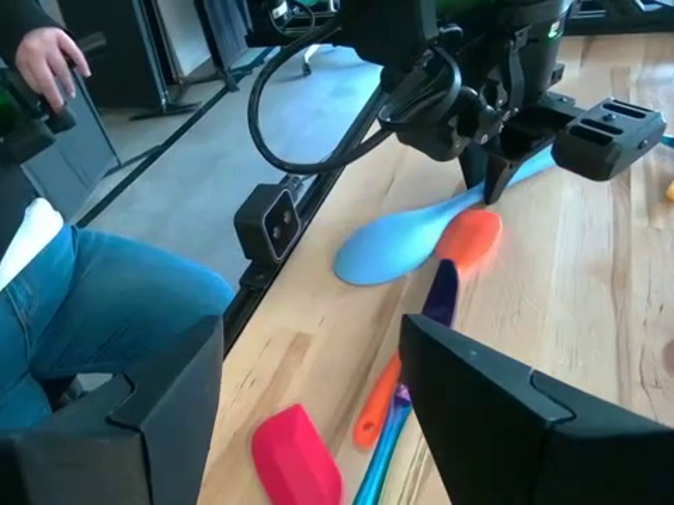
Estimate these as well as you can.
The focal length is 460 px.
**Quick sanity check: is the light blue spoon at pixel 392,251 closer than 38cm to the end effector tips?
[1] Yes
[2] No**
[1]

**You're trying to reach the purple handle at pixel 444,286. Move left or right?
[1] right
[2] left**
[1]

**Straight-line distance, gripper fingertips to the red spatula at pixel 295,449?
[1] 16.5cm
[2] 11.8cm**
[1]

